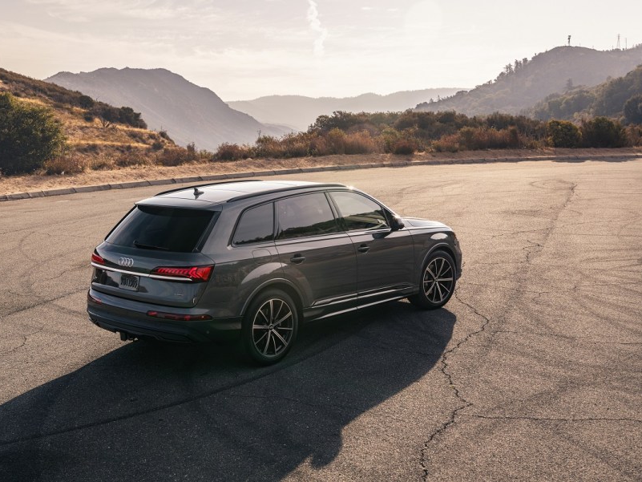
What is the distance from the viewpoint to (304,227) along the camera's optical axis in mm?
6280

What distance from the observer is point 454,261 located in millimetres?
7978

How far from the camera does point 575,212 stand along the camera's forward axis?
50.0ft

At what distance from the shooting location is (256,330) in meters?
5.76

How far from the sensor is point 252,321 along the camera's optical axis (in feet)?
18.4

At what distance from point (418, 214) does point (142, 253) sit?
10239mm

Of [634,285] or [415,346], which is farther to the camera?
[634,285]

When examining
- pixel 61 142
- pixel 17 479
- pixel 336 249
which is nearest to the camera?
pixel 17 479

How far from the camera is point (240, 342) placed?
5.64 meters

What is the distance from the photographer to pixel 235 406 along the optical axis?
4993mm

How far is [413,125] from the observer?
5599cm

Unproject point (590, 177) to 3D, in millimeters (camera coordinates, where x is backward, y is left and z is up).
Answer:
(-23021, -10008, 2353)

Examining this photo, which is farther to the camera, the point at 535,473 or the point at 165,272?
the point at 165,272

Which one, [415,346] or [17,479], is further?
[415,346]

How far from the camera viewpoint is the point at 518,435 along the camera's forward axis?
14.8 feet

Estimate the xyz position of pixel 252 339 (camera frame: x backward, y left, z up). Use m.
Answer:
(-5.67, 0.63, -0.91)

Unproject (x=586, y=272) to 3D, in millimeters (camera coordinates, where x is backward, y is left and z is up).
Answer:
(-9580, -4103, -483)

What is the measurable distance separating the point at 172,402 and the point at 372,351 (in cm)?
214

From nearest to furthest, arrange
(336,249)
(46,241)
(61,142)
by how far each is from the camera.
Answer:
(336,249) < (46,241) < (61,142)

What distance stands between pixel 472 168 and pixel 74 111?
4856cm

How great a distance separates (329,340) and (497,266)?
170 inches

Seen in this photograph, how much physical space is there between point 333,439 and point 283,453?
403 mm

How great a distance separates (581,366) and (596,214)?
33.2 ft
